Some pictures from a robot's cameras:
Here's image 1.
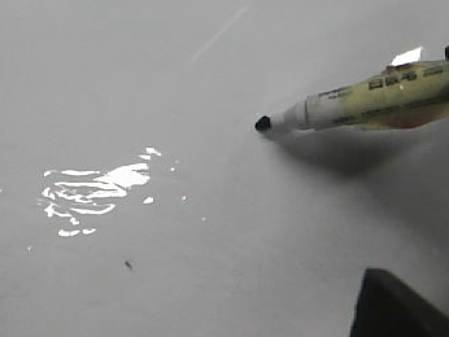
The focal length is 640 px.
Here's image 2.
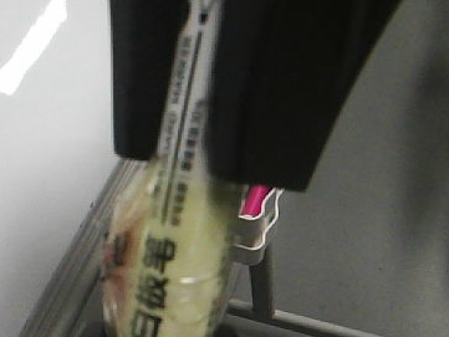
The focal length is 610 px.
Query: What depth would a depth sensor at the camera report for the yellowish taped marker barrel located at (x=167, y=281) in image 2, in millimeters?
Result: Approximately 96 millimetres
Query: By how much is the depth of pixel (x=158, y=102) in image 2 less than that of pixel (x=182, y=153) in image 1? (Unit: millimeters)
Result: 141 millimetres
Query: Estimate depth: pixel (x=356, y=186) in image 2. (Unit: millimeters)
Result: Approximately 1341 millimetres
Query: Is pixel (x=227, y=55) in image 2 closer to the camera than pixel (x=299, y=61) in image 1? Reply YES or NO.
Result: YES
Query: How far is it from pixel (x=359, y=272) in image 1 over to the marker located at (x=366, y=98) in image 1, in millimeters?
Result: Approximately 84 millimetres
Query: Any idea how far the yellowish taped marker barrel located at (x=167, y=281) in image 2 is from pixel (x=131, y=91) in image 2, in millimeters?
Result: Approximately 36 millimetres
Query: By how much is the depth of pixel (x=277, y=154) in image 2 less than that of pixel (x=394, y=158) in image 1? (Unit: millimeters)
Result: 196 millimetres
